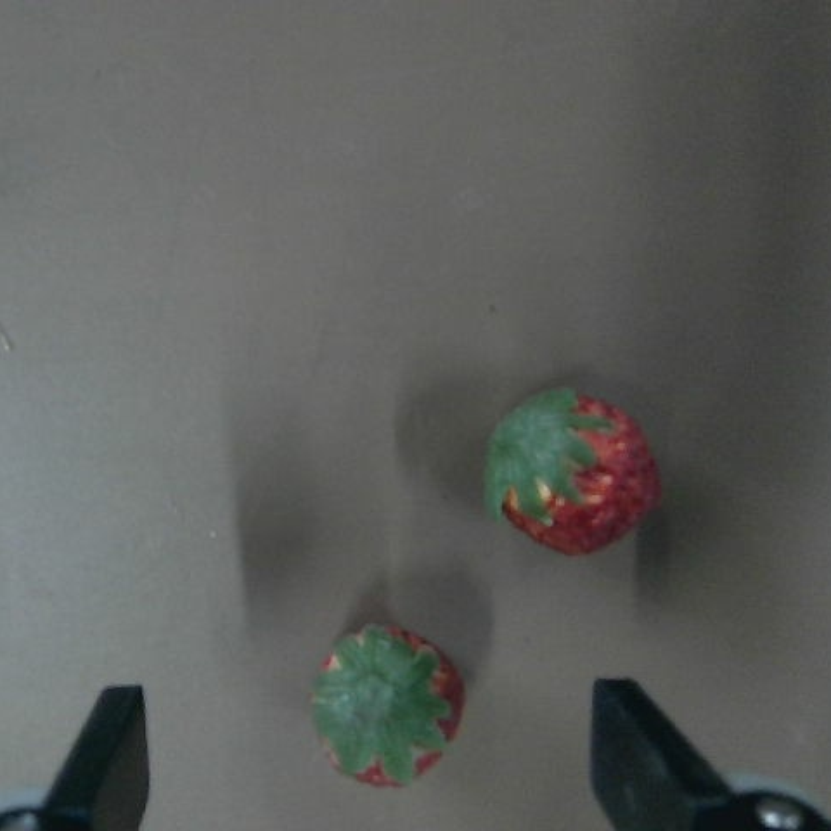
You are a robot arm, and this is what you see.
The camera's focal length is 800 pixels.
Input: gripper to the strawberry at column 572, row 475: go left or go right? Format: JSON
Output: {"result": "right"}
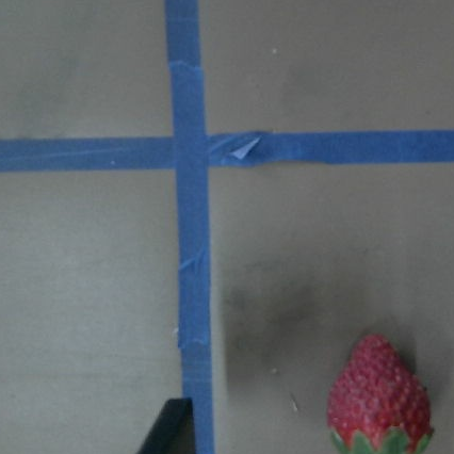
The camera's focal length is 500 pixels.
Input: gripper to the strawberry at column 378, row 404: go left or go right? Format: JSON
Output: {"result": "right"}
